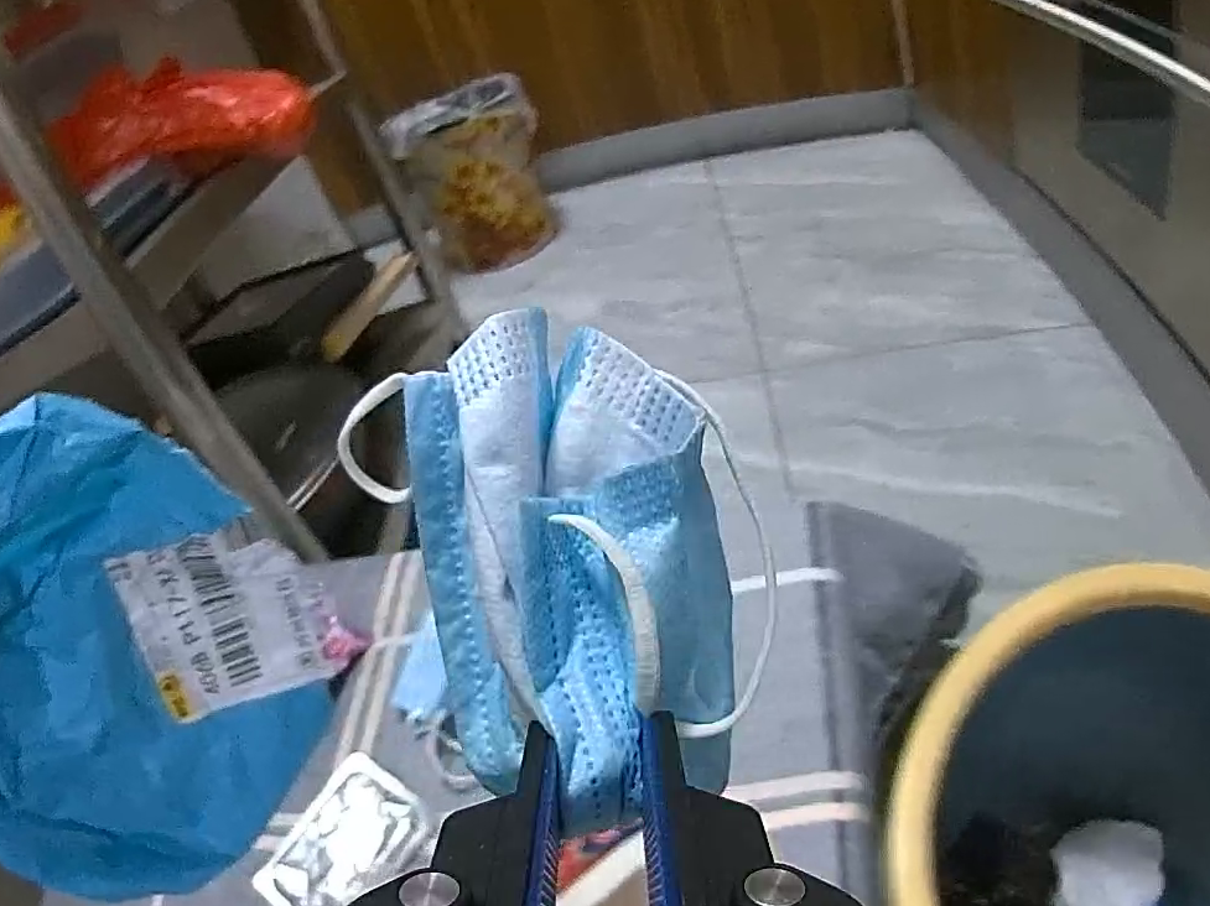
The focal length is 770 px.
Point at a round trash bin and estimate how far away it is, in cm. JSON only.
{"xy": [462, 145], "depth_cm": 107.0}
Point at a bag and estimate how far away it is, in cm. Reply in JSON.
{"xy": [8, 709], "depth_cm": 17.9}
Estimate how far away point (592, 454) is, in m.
0.122
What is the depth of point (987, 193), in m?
1.026
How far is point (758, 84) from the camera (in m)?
1.235
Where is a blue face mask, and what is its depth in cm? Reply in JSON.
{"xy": [565, 503], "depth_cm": 12.1}
